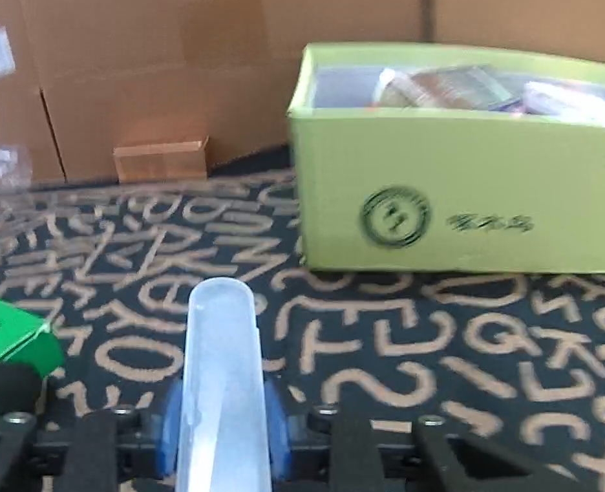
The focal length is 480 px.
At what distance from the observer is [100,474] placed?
0.065 meters

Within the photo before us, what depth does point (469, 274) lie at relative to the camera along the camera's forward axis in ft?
0.772

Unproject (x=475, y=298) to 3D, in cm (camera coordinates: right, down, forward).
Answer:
(8.3, 2.4, 21.9)

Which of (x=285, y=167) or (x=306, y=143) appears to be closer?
(x=306, y=143)

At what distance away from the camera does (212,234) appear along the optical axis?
0.921ft

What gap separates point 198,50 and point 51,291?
186 mm

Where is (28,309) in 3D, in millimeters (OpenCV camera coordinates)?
(-145, 33, 224)

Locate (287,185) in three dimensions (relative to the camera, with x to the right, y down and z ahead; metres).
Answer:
(-0.010, -0.042, 0.335)

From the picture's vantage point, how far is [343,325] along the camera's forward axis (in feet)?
0.679

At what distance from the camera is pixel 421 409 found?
16.5 centimetres

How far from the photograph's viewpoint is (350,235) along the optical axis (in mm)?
228

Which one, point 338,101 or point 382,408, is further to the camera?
point 338,101

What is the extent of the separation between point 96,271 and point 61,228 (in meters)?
0.075

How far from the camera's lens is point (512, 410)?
0.161 m

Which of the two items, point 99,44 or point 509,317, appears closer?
point 509,317

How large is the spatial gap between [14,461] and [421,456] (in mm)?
75

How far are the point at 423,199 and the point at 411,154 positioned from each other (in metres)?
0.023

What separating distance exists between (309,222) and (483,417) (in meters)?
0.117

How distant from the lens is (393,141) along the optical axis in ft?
0.661

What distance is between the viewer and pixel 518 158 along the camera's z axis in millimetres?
200

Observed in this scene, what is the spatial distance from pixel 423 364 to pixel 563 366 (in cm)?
6.4
